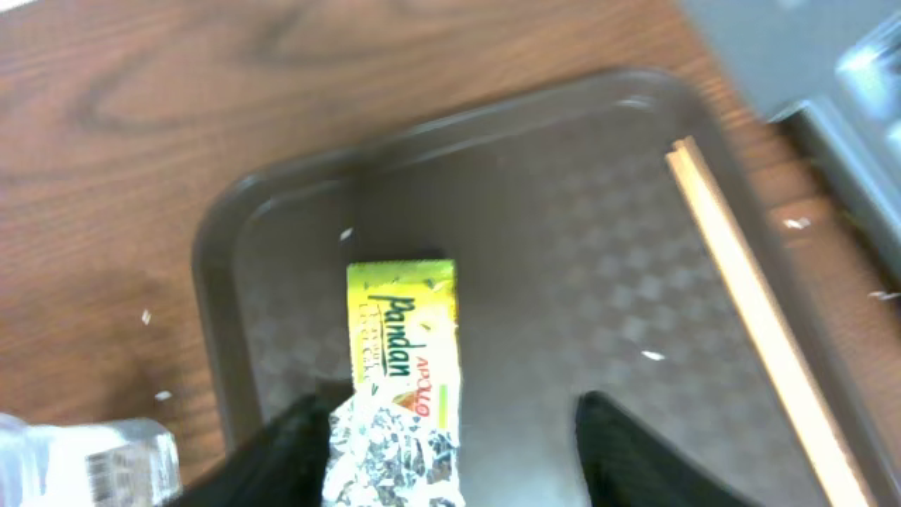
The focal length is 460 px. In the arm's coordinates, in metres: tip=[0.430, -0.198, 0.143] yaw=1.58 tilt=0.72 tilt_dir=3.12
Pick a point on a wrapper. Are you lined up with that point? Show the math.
Wrapper: pixel (401, 373)
Spot straight below the gripper: (445, 395)
Gap right in the image ≈ -0.021 m
Gap up in the image ≈ 0.009 m
Image right, in the arm's axes = (cos(yaw), sin(yaw)) = (cos(1.58), sin(1.58)) = (-0.009, 1.000)
Image up, in the arm's axes = (-sin(yaw), cos(yaw)) = (-1.000, -0.009)
Move = gap right · image right + gap up · image up = -0.021 · (-0.009, 1.000) + 0.009 · (-1.000, -0.009) = (-0.009, -0.021) m
Goal = tip + move = (0.430, -0.198) + (-0.009, -0.021) = (0.421, -0.219) m
Distance to move = √((-0.009)² + (-0.021)²) = 0.023 m
Lined up (within 0.02 m)? 0.023 ≥ 0.02, so no
